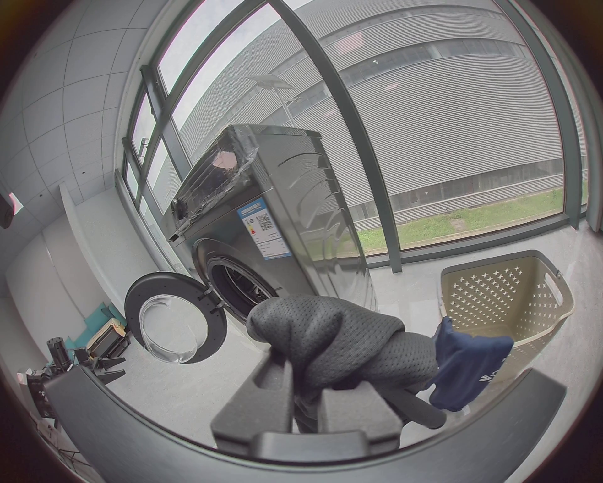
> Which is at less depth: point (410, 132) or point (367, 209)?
The nearer one is point (410, 132).
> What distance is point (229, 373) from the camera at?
Its depth is about 72 cm.
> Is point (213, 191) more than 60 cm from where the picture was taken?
no
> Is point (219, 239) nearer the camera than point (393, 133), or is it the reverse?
I'd say point (219, 239).
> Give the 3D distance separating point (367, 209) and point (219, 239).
approx 84 cm
